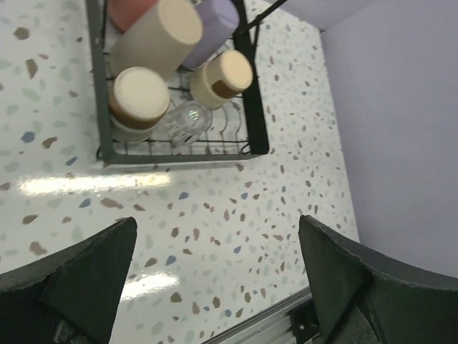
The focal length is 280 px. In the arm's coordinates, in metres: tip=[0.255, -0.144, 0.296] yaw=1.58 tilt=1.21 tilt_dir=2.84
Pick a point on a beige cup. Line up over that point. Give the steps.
Beige cup: pixel (162, 37)
Going straight down, the gripper lands at: (86, 237)
Offset right in the picture ≈ 0.019 m
Offset up in the picture ≈ 0.218 m
Picture right, in the arm's axes = (cos(yaw), sin(yaw)) = (cos(1.58), sin(1.58)) = (-0.009, 1.000)
Picture up, in the arm's axes = (-sin(yaw), cos(yaw)) = (-1.000, -0.009)
Move = offset right * picture right + offset up * picture up = 0.019 * (-0.009, 1.000) + 0.218 * (-1.000, -0.009) = (-0.218, 0.017) m
Goal = tip + move = (0.255, -0.144) + (-0.218, 0.017) = (0.037, -0.127) m
Length of the move = sqrt((-0.218)^2 + 0.017^2) = 0.219 m
Lined up already (within 0.02 m)? 0.219 >= 0.02, so no
